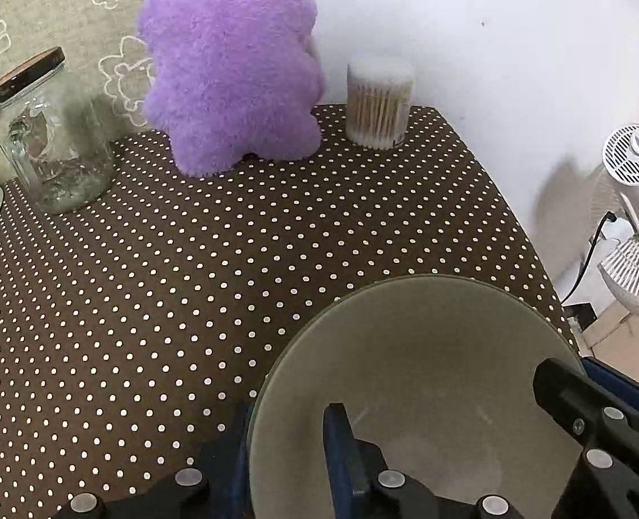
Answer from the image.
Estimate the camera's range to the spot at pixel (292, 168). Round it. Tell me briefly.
Roughly 0.27 meters from the viewpoint.
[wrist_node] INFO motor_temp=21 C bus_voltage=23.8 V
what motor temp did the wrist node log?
The wrist node logged a motor temp of 21 C.
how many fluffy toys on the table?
just one
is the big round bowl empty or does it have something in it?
The bowl is empty.
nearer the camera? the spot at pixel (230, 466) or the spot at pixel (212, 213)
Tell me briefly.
Pretty sure it's the spot at pixel (230, 466).
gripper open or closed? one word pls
Open
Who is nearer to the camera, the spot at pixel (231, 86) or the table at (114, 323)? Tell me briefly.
The table at (114, 323) is in front.
